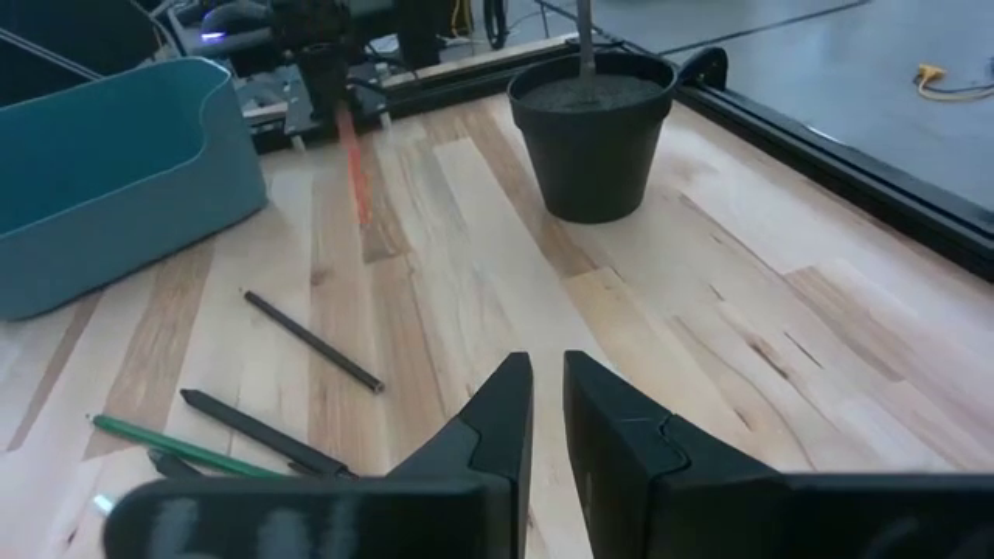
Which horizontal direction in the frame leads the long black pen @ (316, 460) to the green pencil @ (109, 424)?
Left.
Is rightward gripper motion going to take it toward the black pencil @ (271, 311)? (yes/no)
No.
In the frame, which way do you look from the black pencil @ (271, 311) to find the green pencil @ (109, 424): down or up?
Down.
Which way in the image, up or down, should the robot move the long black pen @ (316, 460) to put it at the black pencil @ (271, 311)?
Up.
